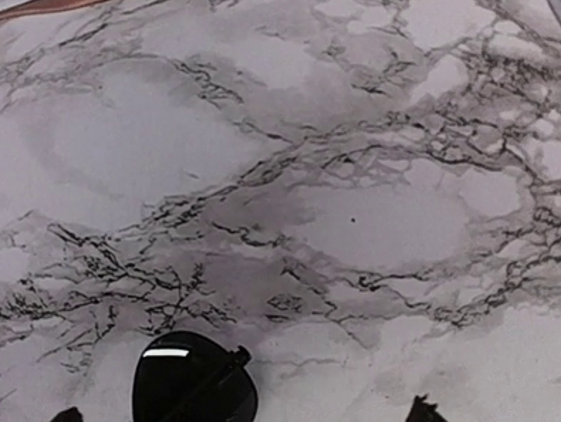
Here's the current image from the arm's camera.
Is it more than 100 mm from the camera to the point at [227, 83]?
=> Yes
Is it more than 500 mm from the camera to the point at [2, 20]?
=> No
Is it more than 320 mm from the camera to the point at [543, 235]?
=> No
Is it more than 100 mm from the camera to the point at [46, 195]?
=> Yes
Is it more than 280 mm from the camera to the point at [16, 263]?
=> No
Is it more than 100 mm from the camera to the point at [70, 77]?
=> Yes
